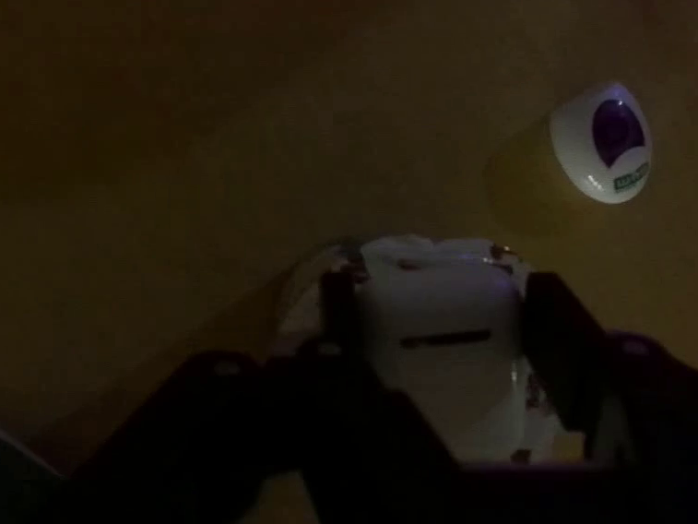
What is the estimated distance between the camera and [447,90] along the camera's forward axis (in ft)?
0.932

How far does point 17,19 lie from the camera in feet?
0.797

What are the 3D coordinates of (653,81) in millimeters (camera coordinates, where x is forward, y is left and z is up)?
(305, -134, 80)

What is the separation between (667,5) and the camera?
0.301 meters

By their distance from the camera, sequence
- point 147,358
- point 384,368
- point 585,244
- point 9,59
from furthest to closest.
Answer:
1. point 585,244
2. point 147,358
3. point 9,59
4. point 384,368

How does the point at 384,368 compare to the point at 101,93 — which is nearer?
the point at 384,368

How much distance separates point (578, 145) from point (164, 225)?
172mm

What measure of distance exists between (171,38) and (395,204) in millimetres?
111

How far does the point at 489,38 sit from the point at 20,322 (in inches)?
8.75

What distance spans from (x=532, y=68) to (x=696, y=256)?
0.396 feet

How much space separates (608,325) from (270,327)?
157mm

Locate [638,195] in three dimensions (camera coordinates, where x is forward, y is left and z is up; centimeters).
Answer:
(31.2, -13.1, 3.0)

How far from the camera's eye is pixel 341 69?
0.895 ft

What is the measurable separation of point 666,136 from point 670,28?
0.047 m

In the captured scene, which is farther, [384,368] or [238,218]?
[238,218]

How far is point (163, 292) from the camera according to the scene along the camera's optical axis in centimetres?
27.2

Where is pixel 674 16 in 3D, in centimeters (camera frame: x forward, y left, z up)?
(30.3, -14.3, 10.8)

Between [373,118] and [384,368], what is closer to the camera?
[384,368]

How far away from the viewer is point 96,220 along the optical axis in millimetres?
261

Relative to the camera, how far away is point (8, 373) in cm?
26.3

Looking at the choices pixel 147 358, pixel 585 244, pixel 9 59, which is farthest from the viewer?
pixel 585 244

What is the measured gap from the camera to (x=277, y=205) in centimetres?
27.6

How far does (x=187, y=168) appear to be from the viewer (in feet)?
0.871
